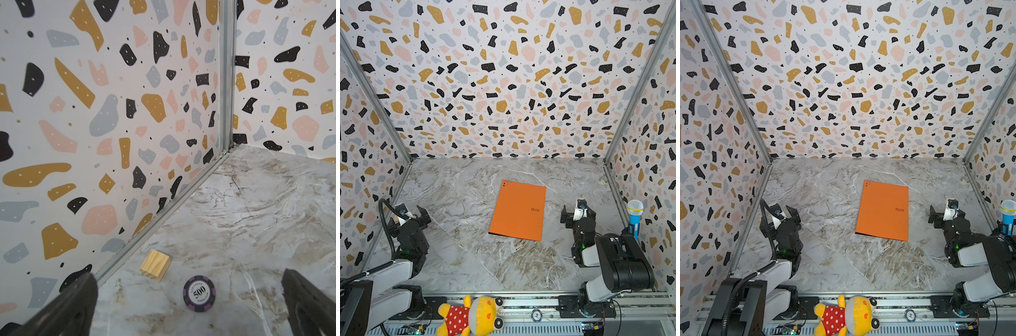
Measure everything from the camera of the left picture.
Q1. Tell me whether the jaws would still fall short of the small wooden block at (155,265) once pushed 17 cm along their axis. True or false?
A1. false

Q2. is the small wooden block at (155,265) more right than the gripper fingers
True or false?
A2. false

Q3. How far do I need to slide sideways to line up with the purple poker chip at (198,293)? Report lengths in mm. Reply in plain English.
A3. Lining my fingers up with the purple poker chip at (198,293) takes a sideways move of 13 mm to the right.

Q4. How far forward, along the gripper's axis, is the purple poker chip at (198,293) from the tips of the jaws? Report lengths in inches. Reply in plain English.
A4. Projected onto the approach axis, the distance from the fingertips to the purple poker chip at (198,293) comes to 3.3 in.

